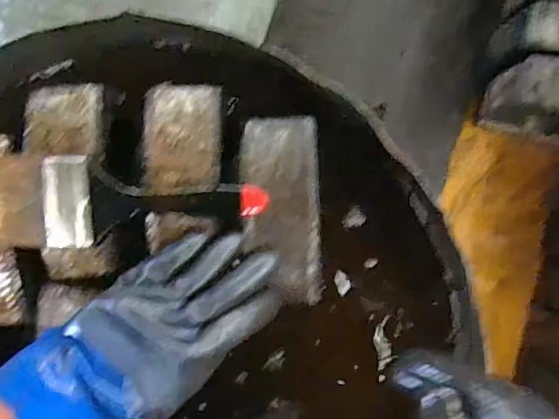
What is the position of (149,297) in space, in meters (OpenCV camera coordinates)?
(-0.098, 0.066, 0.388)

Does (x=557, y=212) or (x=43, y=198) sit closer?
(x=43, y=198)

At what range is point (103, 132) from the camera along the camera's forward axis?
1.357 feet

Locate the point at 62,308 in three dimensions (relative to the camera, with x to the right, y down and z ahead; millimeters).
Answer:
(-182, 83, 431)

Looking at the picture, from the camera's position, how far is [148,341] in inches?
14.80

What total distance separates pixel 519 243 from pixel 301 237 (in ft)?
1.938

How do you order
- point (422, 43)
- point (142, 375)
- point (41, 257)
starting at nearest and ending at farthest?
point (142, 375) < point (41, 257) < point (422, 43)

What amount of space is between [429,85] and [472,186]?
17.9 cm

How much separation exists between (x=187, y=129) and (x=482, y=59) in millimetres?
601

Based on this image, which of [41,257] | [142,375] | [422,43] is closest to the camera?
[142,375]

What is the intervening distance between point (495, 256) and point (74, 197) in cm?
68.3

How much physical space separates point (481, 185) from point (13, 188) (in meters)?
0.695

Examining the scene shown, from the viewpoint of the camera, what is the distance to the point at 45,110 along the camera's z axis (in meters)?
0.410

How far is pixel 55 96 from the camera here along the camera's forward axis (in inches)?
16.22

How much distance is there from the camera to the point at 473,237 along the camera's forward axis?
2.737 ft

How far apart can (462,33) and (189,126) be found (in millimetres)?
571

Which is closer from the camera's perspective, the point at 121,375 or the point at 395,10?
the point at 121,375

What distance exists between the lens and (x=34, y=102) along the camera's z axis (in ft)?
1.354

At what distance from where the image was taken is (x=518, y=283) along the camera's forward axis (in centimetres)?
86.3

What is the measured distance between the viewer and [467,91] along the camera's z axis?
0.812 m

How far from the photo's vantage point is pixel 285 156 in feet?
1.336

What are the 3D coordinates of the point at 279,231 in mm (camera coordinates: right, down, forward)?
(0, 18, 406)

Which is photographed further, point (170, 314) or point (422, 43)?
point (422, 43)
